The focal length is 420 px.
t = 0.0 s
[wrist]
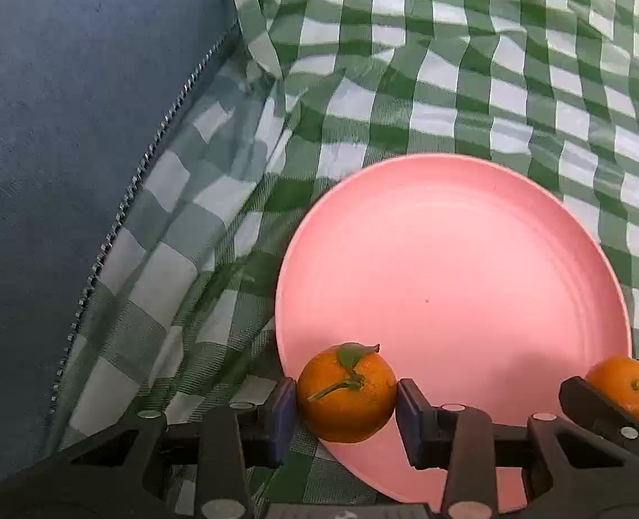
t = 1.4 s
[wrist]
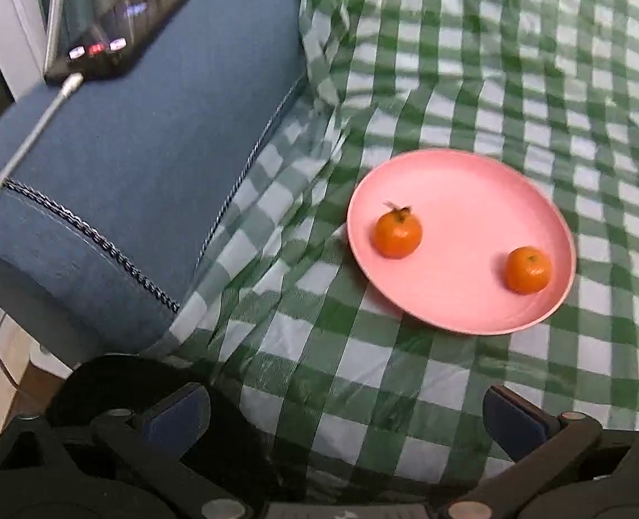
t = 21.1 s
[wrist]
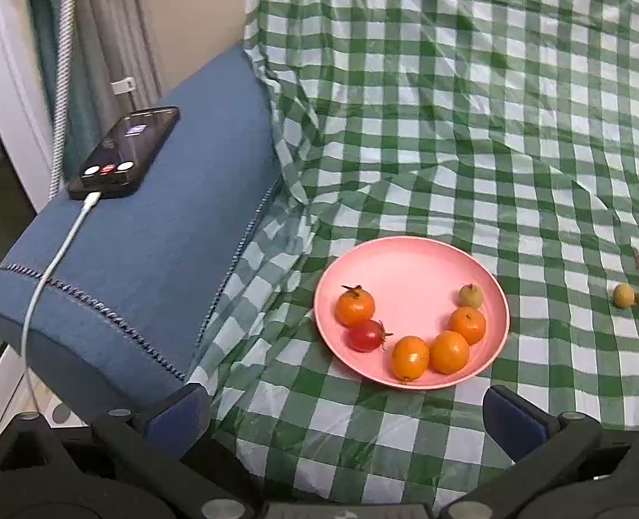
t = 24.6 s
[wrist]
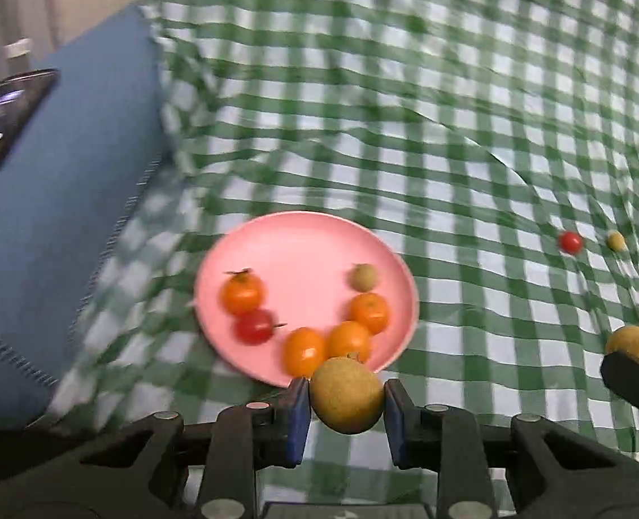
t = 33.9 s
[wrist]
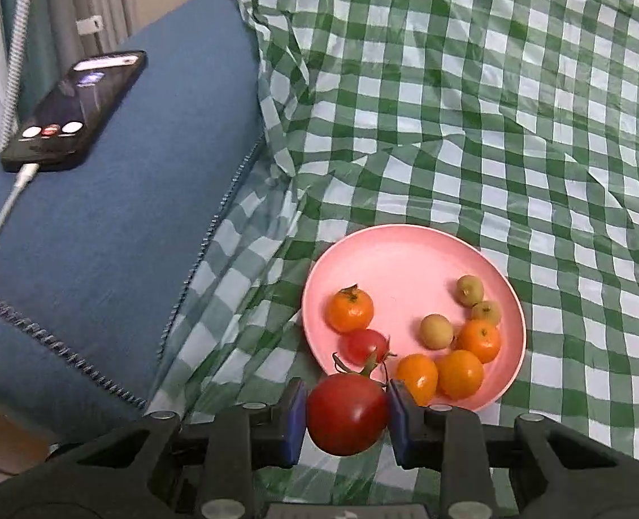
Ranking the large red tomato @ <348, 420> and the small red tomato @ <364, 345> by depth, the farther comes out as the small red tomato.
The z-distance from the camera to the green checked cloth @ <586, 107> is 52 cm.
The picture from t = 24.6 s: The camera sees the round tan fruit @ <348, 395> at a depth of 13 cm.
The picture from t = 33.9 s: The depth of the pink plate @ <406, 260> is 40 cm.
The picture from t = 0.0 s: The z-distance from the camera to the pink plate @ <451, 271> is 22 cm.
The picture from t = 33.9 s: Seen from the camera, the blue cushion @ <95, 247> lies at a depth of 23 cm.
